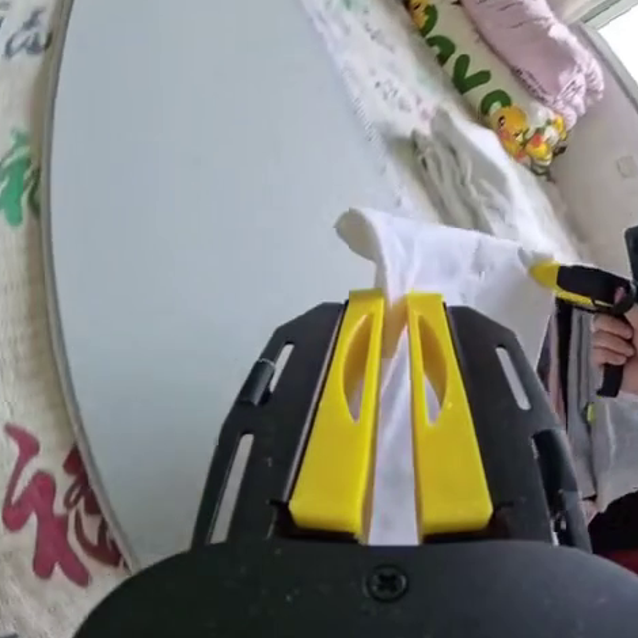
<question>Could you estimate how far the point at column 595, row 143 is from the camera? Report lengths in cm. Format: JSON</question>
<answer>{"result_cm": 112.5}</answer>
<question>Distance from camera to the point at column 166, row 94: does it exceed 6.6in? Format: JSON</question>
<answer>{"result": true}</answer>
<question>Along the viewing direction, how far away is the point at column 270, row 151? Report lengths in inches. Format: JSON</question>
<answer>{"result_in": 14.4}</answer>
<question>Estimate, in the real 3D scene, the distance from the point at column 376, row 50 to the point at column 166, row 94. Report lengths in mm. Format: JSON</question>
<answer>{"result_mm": 558}</answer>
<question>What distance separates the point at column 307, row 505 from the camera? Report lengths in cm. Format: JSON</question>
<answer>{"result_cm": 6.7}</answer>
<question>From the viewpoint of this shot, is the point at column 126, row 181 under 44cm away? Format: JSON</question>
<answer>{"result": true}</answer>
